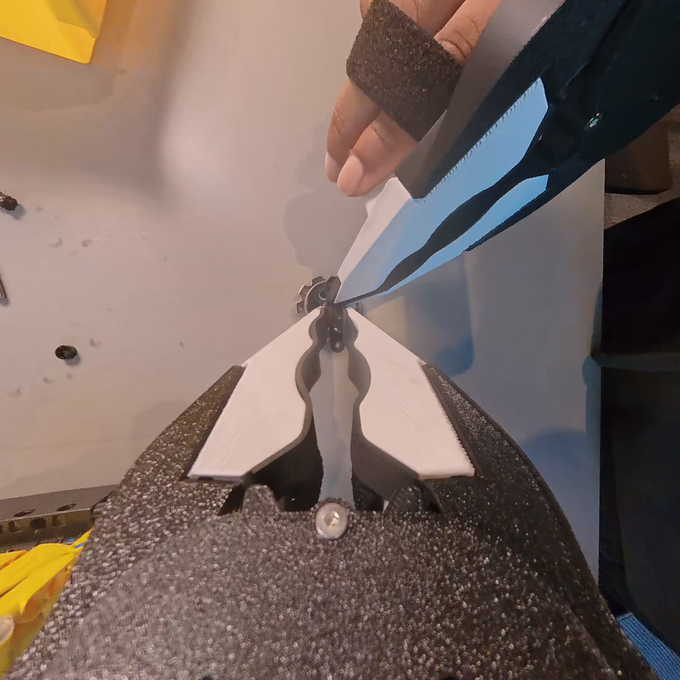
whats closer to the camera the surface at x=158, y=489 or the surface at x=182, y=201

The surface at x=158, y=489.

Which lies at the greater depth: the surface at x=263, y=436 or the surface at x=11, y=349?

The surface at x=11, y=349.

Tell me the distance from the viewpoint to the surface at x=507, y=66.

~68 mm.

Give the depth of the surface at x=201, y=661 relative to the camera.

~38 mm.

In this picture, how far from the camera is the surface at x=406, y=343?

~193 mm.

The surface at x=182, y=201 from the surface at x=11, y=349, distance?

~116 mm.

